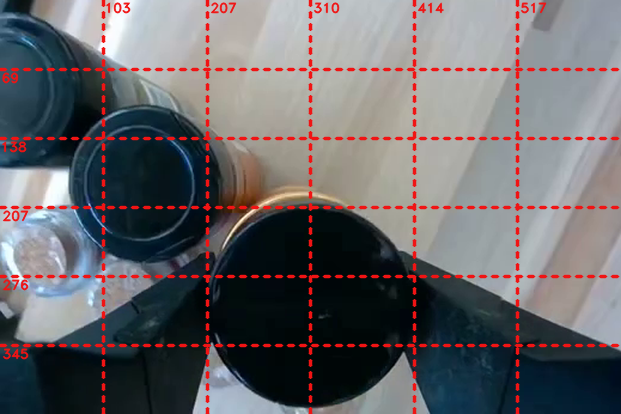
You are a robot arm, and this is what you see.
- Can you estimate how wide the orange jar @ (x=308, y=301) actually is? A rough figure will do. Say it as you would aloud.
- five centimetres
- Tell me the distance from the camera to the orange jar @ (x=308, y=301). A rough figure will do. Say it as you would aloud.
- eight centimetres
